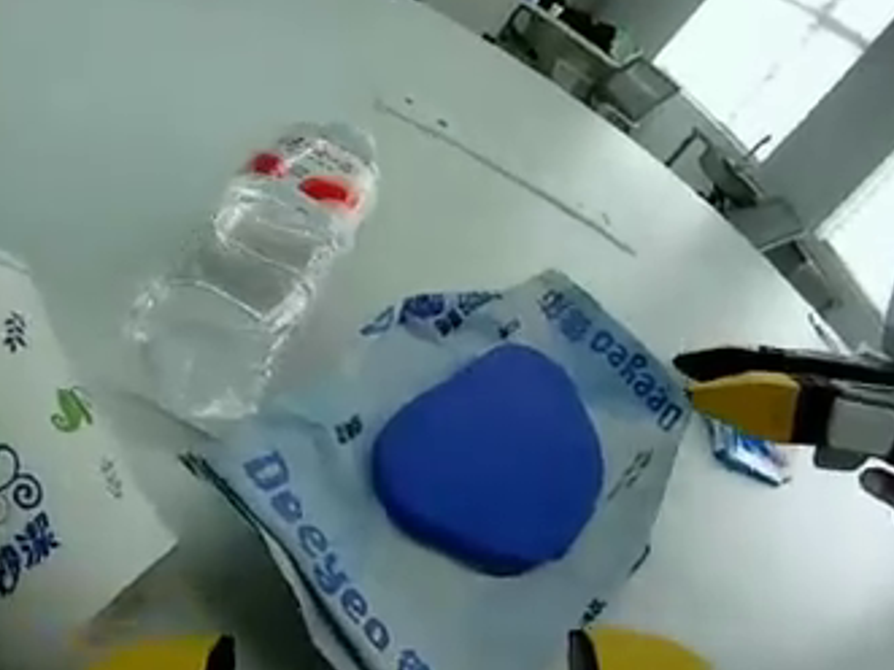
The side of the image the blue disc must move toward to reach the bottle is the left.
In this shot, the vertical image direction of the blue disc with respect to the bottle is down.
